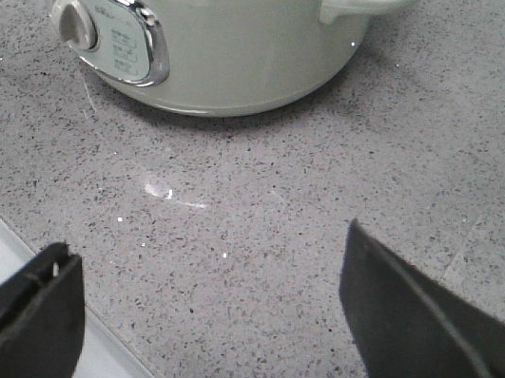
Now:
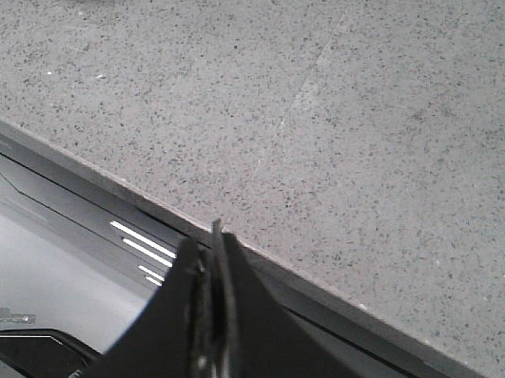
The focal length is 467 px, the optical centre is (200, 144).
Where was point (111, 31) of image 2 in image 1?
[198, 179]
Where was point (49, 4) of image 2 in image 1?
[136, 131]
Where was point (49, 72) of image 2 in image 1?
[120, 219]
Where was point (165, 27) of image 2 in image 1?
[262, 186]
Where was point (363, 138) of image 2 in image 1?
out of view
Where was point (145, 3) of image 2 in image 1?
[241, 150]
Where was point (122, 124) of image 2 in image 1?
[192, 310]
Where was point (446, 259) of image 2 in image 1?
out of view
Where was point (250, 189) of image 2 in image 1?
out of view
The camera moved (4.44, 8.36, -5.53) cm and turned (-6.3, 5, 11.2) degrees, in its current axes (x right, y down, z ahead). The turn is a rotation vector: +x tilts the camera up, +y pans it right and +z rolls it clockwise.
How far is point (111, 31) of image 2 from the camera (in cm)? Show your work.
In image 1: (198, 179)
Lens distortion: small
Without the rotation = (198, 179) rotated by (6.3, -5, -11.2) degrees = (159, 132)
Disparity in y = 132 - 31 = 101 px
Pixels from centre = 132 - 144 = -12 px
Depth = (focal length · move down - pixels from centre · move ahead) / disparity = (467 · 8.36 - (-12) · (-5.53)) / 101 = (3904.12 - 66.36) / 101 = 3837.76 / 101 = 38.0 cm
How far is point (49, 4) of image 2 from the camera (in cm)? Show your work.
In image 1: (136, 131)
Lens distortion: small
Without the rotation = (136, 131) rotated by (6.3, -5, -11.2) degrees = (87, 96)
Disparity in y = 96 - 4 = 92 px
Pixels from centre = 96 - 144 = -48 px
Depth = (focal length · move down - pixels from centre · move ahead) / disparity = (467 · 8.36 - (-48) · (-5.53)) / 92 = (3904.12 - 265.44) / 92 = 3638.68 / 92 = 39.6 cm
